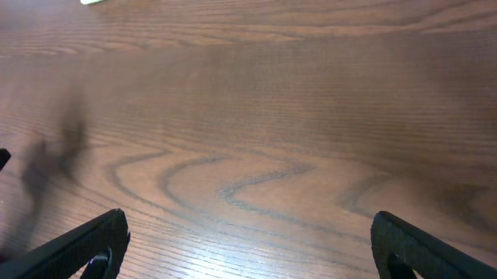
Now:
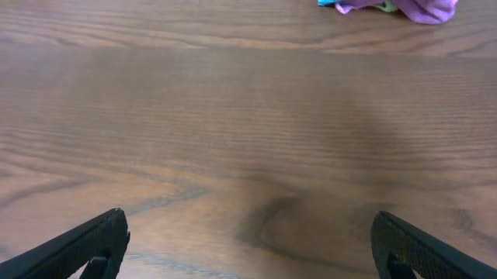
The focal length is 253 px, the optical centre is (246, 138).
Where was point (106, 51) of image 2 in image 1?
[217, 49]
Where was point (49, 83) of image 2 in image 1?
[180, 80]
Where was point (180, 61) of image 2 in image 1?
[280, 54]
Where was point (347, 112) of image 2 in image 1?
[443, 98]
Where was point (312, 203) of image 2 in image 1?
[403, 181]
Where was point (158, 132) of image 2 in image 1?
[268, 120]
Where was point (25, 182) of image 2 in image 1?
[181, 157]
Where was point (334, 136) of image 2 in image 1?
[427, 122]
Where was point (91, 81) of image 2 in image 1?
[210, 77]
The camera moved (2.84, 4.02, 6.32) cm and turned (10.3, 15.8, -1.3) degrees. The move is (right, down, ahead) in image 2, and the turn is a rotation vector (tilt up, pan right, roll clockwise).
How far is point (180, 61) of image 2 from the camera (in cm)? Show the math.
Match in image 1: (280, 54)
Lens distortion: small
Without the rotation = (280, 54) rotated by (-10.3, -15.8, 1.3) degrees = (211, 102)
Parallax in y = 102 − 61 = 41 px
Pixels from centre = 102 − 138 = -36 px
Depth = (focal length × move down − pixels from centre × move ahead) ÷ parallax = (253 × 4.02 − (-36) × 6.32) ÷ 41 = (1017.06 − (-227.52)) ÷ 41 = 1244.58 ÷ 41 = 30.4 cm
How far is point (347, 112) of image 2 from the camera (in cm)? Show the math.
Match in image 1: (443, 98)
Lens distortion: small
Without the rotation = (443, 98) rotated by (-10.3, -15.8, 1.3) degrees = (348, 150)
Parallax in y = 150 − 112 = 38 px
Pixels from centre = 150 − 138 = 12 px
Depth = (focal length × move down − pixels from centre × move ahead) ÷ parallax = (253 × 4.02 − 12 × 6.32) ÷ 38 = (1017.06 − 75.84) ÷ 38 = 941.22 ÷ 38 = 24.8 cm
